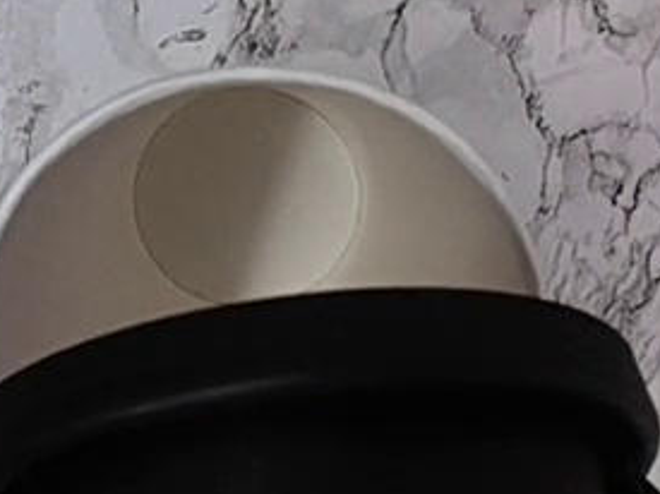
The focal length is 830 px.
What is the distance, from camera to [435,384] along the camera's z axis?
68mm

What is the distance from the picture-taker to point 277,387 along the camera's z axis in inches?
2.61

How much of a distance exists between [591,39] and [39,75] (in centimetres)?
15.5

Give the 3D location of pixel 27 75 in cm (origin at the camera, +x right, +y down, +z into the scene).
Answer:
(-8.2, -4.5, 20.9)

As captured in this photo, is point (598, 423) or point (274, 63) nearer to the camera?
point (598, 423)

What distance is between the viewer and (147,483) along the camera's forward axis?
71 mm

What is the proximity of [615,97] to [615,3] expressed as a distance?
0.089 feet

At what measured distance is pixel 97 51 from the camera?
0.688 ft

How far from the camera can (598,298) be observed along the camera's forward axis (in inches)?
9.77

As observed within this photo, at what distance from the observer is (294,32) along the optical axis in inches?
8.43

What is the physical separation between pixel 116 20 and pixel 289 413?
166 mm

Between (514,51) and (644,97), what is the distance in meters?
0.044

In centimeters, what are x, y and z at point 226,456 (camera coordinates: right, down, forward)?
(-0.9, 1.8, 6.9)

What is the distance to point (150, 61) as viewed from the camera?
21.2 centimetres

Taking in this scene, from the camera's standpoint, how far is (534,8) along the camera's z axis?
0.720ft

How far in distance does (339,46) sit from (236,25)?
0.093 feet

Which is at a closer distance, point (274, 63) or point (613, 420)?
point (613, 420)

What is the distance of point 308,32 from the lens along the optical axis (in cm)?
21.5

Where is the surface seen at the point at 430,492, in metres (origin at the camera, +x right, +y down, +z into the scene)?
(0.009, 0.021, 0.069)
